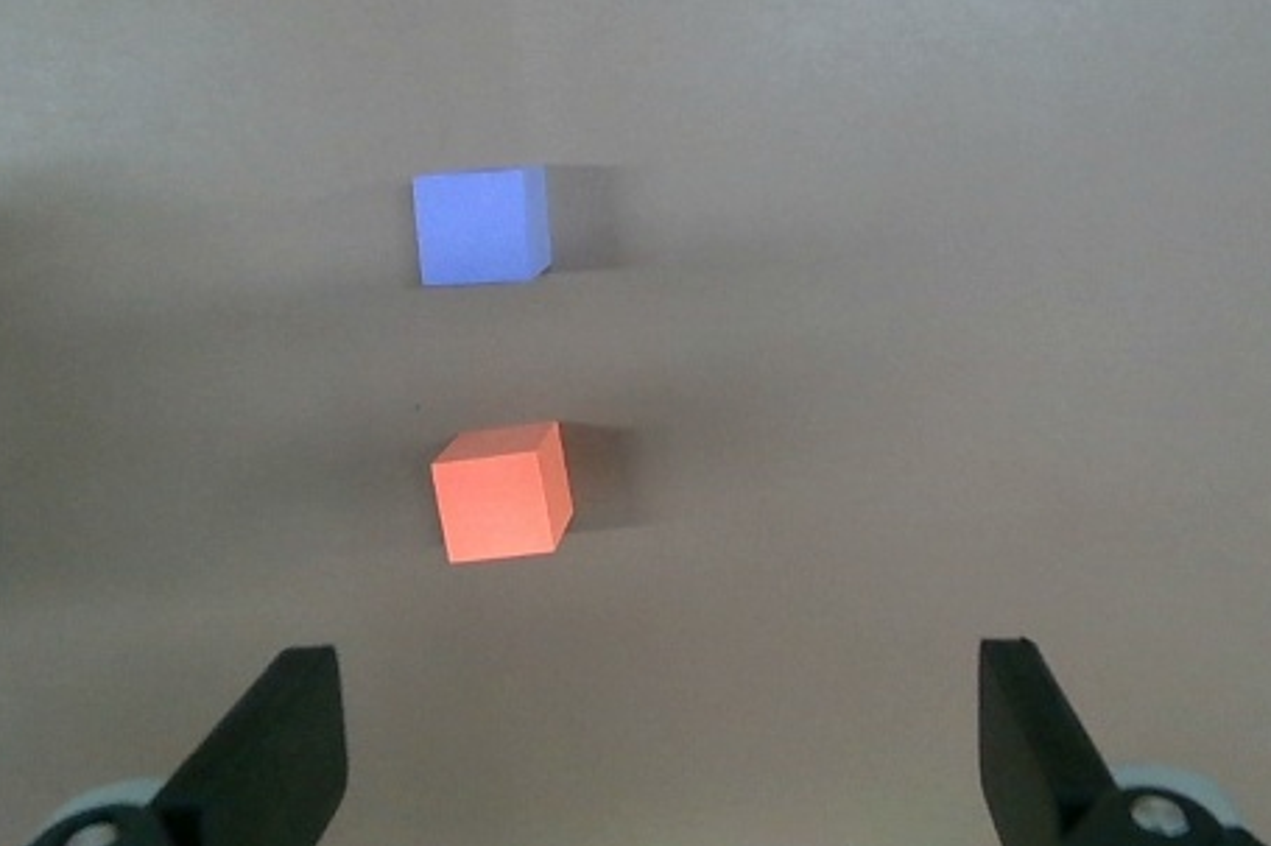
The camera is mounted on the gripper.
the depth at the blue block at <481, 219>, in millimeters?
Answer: Approx. 583mm.
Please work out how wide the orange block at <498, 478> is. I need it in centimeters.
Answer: Approx. 7.5cm.
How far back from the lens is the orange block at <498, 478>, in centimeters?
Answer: Approx. 61.1cm.
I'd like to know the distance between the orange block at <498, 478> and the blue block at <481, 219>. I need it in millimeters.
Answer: Approx. 148mm.
